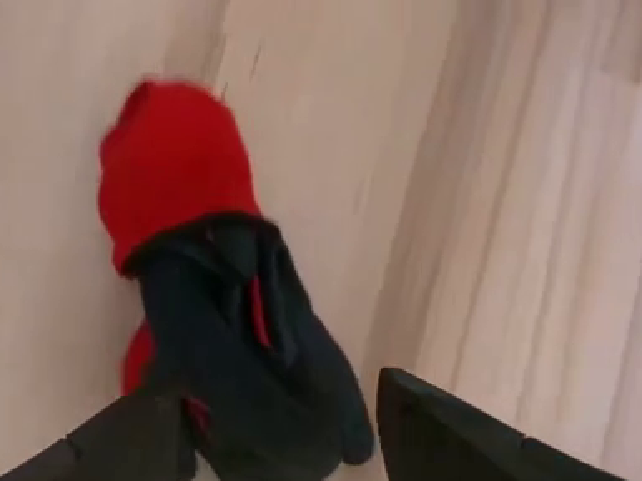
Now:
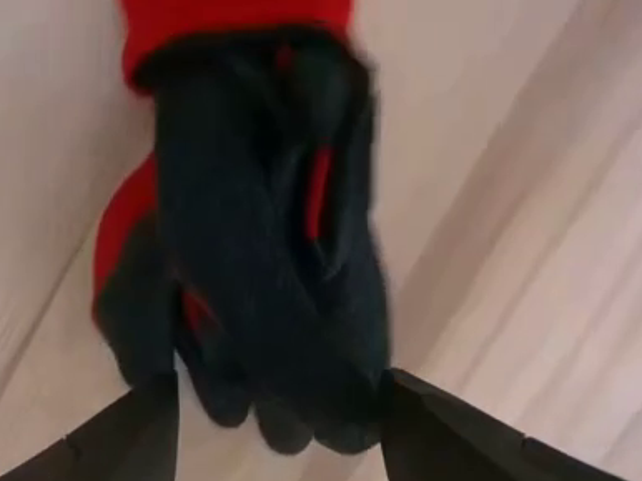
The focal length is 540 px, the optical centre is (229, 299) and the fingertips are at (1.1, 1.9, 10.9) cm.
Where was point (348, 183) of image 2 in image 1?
[277, 298]
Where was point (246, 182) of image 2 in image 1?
[208, 318]
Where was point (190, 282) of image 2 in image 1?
[188, 393]
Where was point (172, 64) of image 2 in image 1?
[144, 258]
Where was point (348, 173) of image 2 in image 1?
[275, 291]
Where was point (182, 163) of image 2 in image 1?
[163, 317]
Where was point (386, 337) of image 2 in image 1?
[361, 400]
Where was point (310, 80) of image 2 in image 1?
[230, 244]
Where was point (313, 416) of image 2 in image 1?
[310, 458]
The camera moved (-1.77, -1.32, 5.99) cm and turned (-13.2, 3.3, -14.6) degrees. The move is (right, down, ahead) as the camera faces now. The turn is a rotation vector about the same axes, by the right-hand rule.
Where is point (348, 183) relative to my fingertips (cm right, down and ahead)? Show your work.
Same point in image 1: (277, 298)
Lens distortion: small
Corrected for the turn = (277, 298) rotated by (13.2, -3.3, 14.6) degrees = (262, 181)
Parallax in x = 262 - 348 = -86 px
Pixels from centre = 262 - 229 = 33 px
Depth = (focal length × move right - pixels from centre × move ahead) / parallax = (540 × (-1.77) - 33 × 5.99) / (-86) = (-955.8 - 197.67) / (-86) = -1153.47 / (-86) = 13.4 cm
Right of the camera = (x - centre x) × depth / focal length = (348 - 229) × 13.4 / 540 = 3.0 cm
Down from the camera = (y - centre y) × depth / focal length = (183 - 299) × 13.4 / 540 = -2.9 cm
From the fingertips = (right, down, depth) - fingertips = (3.0, -2.9, 13.4) - (1.1, 1.9, 10.9) = (1.9, -4.8, 2.5) cm
Would the fingertips close on that exact spot? no
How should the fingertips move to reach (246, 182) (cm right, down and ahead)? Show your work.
Same point in image 1: (208, 318)
Lens distortion: small
Corrected for the turn = (208, 318) rotated by (13.2, -3.3, 14.6) degrees = (188, 183)
Parallax in x = 188 - 246 = -58 px
Pixels from centre = 188 - 229 = -41 px
Depth = (focal length × move right - pixels from centre × move ahead) / parallax = (540 × (-1.77) - (-41) × 5.99) / (-58) = (-955.8 - (-245.59)) / (-58) = -710.21 / (-58) = 12.2 cm
Right of the camera = (x - centre x) × depth / focal length = (246 - 229) × 12.2 / 540 = 0.4 cm
Down from the camera = (y - centre y) × depth / focal length = (182 - 299) × 12.2 / 540 = -2.6 cm
From the fingertips = (right, down, depth) - fingertips = (0.4, -2.6, 12.2) - (1.1, 1.9, 10.9) = (-0.7, -4.5, 1.3) cm
Would the fingertips close on that exact spot? no
